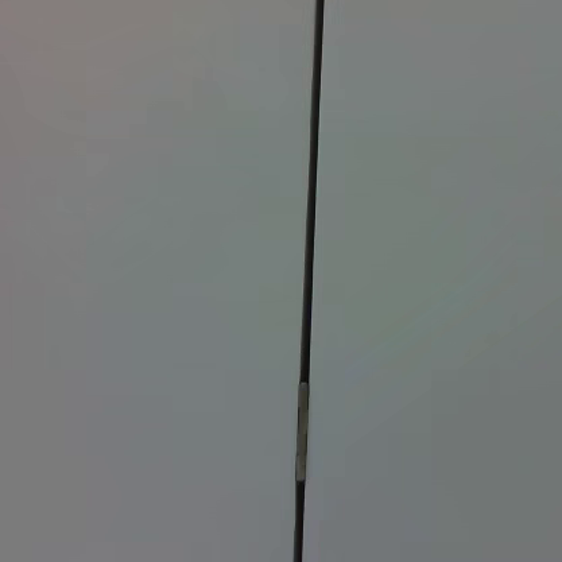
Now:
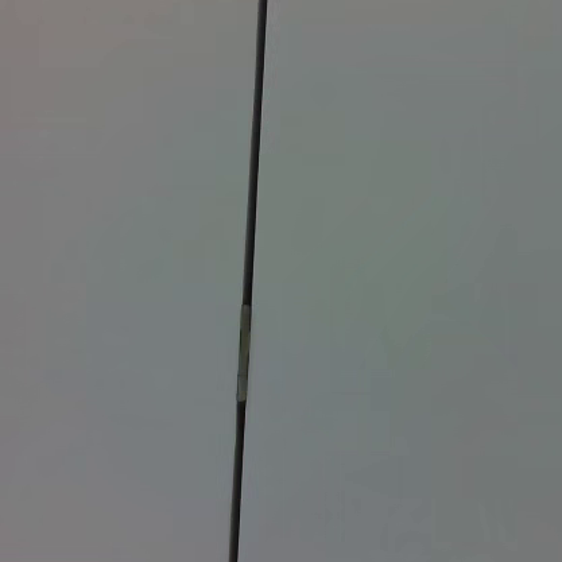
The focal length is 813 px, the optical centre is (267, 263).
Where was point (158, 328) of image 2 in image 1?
[215, 402]
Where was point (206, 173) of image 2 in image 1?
[262, 247]
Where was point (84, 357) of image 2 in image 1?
[141, 433]
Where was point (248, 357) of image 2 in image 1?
[307, 432]
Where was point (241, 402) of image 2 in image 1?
[301, 481]
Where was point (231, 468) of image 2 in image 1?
[291, 547]
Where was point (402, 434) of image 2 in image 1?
[467, 512]
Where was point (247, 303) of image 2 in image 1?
[304, 381]
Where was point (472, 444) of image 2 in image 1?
[541, 522]
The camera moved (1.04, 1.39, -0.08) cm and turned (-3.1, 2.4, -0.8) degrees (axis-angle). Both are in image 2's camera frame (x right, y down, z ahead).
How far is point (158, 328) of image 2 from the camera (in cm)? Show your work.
Match in image 1: (215, 402)
Lens distortion: small
Without the rotation = (215, 402) rotated by (3.1, -2.4, 0.8) degrees = (180, 357)
Parallax in y = 357 - 328 = 29 px
Pixels from centre = 357 - 263 = 94 px
Depth = (focal length * move down - pixels from centre * move ahead) / parallax = (813 * 1.39 - 94 * (-0.08)) / 29 = (1130.07 - (-7.52)) / 29 = 1137.59 / 29 = 39.2 cm
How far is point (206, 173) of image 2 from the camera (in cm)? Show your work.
Match in image 1: (262, 247)
Lens distortion: small
Without the rotation = (262, 247) rotated by (3.1, -2.4, 0.8) degrees = (228, 203)
Parallax in y = 203 - 173 = 30 px
Pixels from centre = 203 - 263 = -60 px
Depth = (focal length * move down - pixels from centre * move ahead) / parallax = (813 * 1.39 - (-60) * (-0.08)) / 30 = (1130.07 - 4.8) / 30 = 1125.27 / 30 = 37.5 cm
